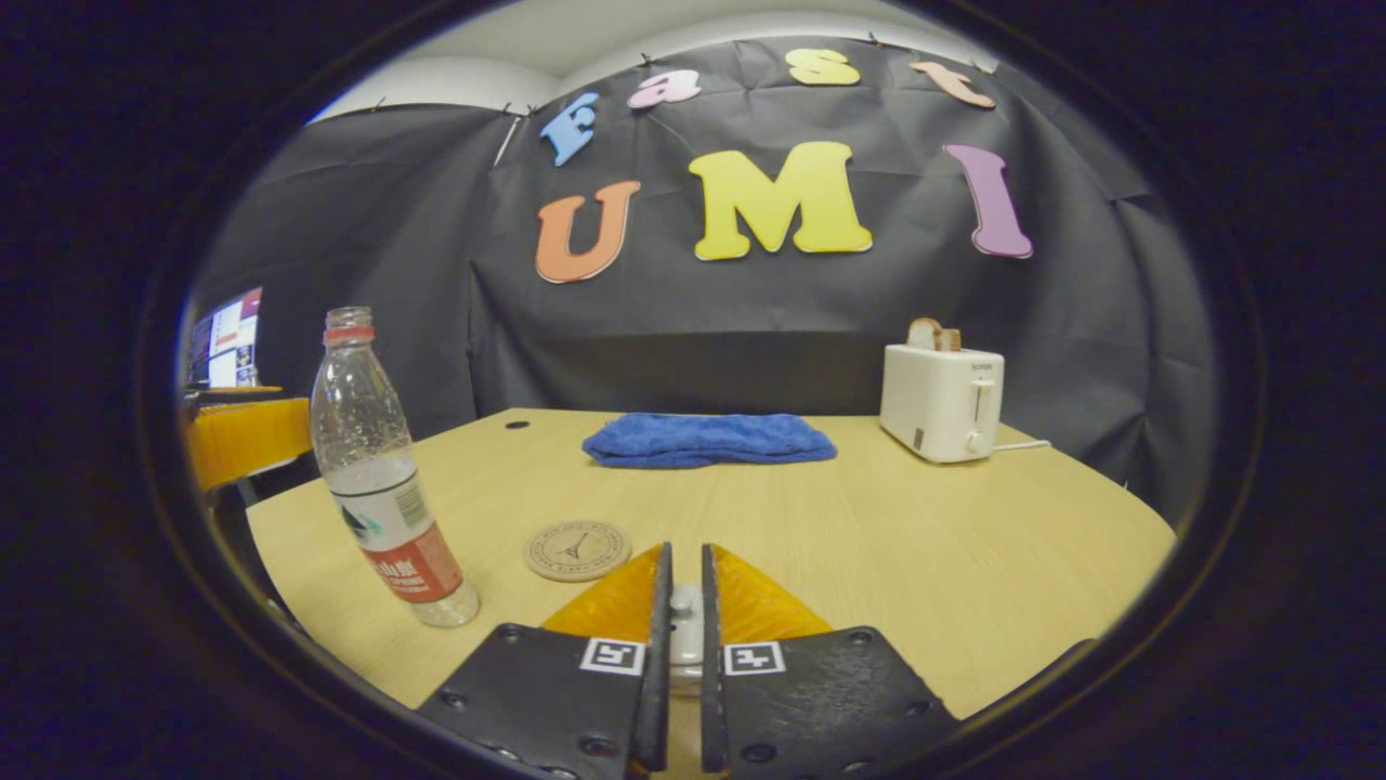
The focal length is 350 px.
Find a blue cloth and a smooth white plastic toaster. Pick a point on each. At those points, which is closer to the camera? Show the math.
Blue cloth: pixel (642, 440), depth ≈ 48.7 cm
Smooth white plastic toaster: pixel (940, 386), depth ≈ 36.2 cm
Depths: 36.2 < 48.7
Closer: smooth white plastic toaster
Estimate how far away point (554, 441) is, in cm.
57.4
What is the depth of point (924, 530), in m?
0.245
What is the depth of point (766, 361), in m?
0.660
